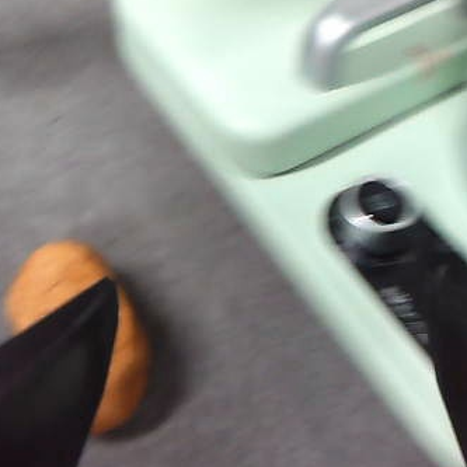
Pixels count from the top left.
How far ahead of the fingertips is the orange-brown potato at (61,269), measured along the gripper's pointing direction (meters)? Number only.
0.154
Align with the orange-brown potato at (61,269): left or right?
left
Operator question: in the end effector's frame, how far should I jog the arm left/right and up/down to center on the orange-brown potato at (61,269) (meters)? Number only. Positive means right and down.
-0.100, 0.091
